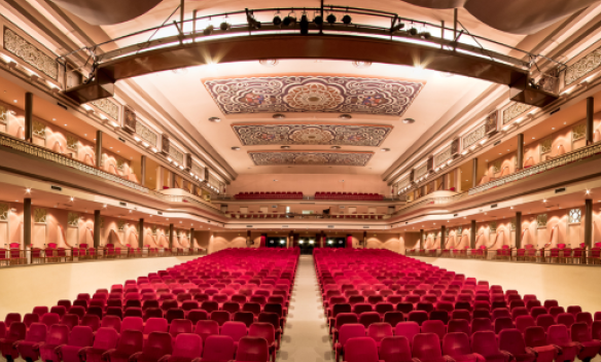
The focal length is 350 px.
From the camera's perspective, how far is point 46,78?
12.0 meters

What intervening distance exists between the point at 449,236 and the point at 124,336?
2585 cm

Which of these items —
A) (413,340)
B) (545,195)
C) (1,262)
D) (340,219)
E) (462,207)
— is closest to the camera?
(413,340)

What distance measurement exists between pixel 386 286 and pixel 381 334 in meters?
5.14

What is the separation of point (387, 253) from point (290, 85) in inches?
588

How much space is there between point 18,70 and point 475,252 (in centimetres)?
1942

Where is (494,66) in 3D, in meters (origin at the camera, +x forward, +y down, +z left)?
(8.74, -2.82, -4.81)

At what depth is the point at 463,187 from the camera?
85.4 ft

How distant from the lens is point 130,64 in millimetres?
9105

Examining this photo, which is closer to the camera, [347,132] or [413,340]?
[413,340]

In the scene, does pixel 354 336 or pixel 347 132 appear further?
pixel 347 132

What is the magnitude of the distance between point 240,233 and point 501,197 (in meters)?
26.3

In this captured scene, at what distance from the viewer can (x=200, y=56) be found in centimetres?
848

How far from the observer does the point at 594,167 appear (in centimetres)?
1060

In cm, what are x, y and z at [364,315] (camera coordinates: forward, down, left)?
(596, 235, -113)

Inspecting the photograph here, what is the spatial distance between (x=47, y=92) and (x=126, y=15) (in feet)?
28.2

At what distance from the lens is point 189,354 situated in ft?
15.7

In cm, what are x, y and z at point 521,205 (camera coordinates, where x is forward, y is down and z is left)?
(1437, 102, -922)

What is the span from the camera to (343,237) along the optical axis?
36.0m

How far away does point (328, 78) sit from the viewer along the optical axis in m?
15.5

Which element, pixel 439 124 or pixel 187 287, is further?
pixel 439 124

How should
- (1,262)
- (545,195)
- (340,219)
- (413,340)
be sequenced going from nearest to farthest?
(413,340)
(1,262)
(545,195)
(340,219)

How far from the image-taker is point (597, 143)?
444 inches
